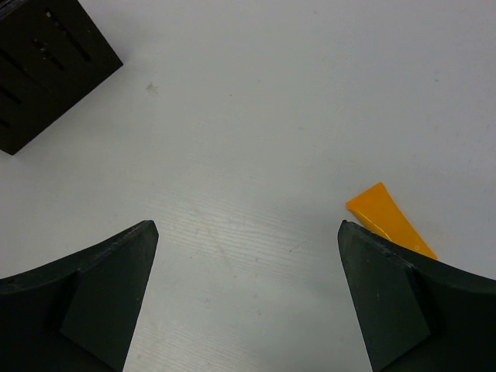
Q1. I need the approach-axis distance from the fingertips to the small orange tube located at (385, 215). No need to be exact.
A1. The small orange tube located at (385, 215) is 9 cm ahead.

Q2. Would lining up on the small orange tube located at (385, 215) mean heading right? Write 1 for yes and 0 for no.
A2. 1

